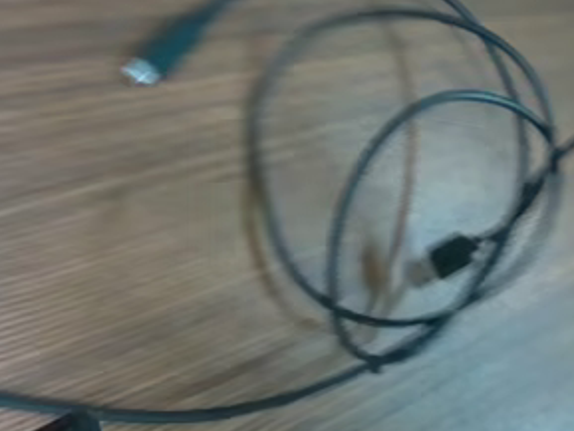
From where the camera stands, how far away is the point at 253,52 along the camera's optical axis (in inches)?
10.76

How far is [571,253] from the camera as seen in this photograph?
340mm

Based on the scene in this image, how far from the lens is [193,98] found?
0.260 metres

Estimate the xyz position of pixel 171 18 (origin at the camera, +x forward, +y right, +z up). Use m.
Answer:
(0.260, -0.042, 0.075)

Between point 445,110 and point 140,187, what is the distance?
153 millimetres

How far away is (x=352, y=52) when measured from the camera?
0.965ft

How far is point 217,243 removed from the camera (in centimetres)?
25.5

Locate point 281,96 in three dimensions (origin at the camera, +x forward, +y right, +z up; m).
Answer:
(0.276, -0.001, 0.050)

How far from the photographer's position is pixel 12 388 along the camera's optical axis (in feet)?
0.726

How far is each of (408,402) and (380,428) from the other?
0.058ft

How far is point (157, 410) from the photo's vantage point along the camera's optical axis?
0.238m

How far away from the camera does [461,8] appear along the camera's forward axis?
32.9cm

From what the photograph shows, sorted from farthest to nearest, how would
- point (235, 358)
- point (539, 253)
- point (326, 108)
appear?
1. point (539, 253)
2. point (326, 108)
3. point (235, 358)

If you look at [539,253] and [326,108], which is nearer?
[326,108]

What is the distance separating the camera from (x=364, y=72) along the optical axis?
0.295 m

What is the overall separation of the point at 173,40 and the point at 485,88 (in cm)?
16.1

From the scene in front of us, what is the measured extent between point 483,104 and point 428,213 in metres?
0.072

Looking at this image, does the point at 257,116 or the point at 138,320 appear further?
the point at 257,116

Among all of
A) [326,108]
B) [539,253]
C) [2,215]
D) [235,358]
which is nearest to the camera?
[2,215]

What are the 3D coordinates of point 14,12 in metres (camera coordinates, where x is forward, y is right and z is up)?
(0.238, -0.088, 0.068)

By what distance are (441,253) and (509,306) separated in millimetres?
51
